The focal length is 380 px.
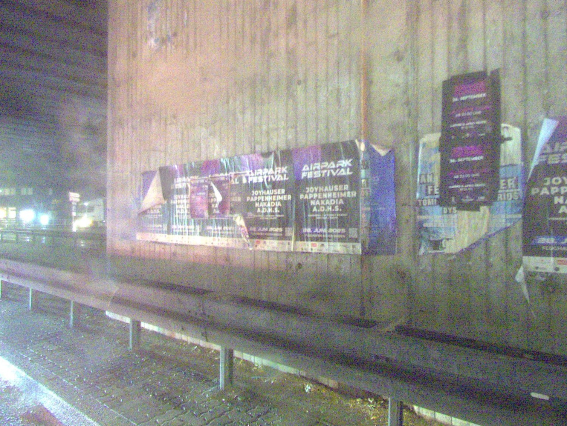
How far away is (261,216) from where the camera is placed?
3333mm

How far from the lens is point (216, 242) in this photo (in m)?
3.68

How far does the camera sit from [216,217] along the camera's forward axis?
372 centimetres

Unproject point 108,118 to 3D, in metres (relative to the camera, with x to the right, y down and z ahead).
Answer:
(-2.36, -1.24, 4.91)

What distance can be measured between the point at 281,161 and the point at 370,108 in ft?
2.72

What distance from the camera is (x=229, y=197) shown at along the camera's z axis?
3606 mm

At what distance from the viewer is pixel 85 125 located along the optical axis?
14317mm

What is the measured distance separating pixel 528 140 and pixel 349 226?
120 centimetres

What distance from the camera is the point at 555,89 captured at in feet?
7.12

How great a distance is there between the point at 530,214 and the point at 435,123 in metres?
0.76

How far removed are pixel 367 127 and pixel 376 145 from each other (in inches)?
5.7

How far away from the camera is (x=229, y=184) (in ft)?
11.8

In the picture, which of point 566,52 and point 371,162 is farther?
point 371,162

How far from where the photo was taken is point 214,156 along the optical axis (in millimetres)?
3723

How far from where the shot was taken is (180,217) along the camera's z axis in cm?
403

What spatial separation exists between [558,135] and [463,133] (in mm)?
464

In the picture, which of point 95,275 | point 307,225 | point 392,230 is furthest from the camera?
point 95,275

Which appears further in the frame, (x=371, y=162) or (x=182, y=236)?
(x=182, y=236)

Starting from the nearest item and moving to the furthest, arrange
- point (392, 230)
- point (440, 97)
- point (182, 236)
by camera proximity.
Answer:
point (440, 97) → point (392, 230) → point (182, 236)

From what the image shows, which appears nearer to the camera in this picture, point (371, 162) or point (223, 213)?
point (371, 162)

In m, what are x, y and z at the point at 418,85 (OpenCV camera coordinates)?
(0.90, -0.83, 2.58)

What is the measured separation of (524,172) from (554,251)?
452 millimetres

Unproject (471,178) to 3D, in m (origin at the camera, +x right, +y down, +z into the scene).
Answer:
(1.15, -0.20, 2.39)
